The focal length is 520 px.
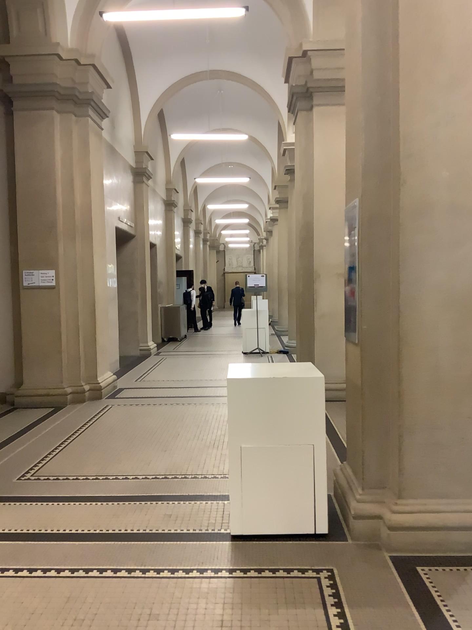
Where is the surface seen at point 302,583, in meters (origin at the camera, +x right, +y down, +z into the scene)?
(0.35, 1.42, 2.70)

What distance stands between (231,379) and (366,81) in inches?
78.1

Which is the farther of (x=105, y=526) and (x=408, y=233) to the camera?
(x=105, y=526)

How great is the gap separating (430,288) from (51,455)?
360cm

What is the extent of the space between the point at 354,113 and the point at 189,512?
2791 millimetres

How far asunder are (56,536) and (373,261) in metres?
2.60

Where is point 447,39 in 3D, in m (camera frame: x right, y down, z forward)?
(1.20, -1.52, 2.96)

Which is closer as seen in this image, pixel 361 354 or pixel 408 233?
pixel 408 233

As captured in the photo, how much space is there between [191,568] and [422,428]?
1538mm

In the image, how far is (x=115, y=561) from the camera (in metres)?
2.95

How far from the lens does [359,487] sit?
3.27 meters

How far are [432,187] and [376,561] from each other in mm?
2129

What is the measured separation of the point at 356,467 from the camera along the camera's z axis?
336 cm

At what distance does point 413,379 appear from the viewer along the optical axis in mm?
3100

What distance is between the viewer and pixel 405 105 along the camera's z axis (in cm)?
299

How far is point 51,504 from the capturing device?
374 cm

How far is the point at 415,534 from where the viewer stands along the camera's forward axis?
3014 millimetres

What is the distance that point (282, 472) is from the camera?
3191mm

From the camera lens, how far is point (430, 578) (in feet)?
9.03

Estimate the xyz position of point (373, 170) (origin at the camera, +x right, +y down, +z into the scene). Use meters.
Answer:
(0.83, -0.83, 3.13)
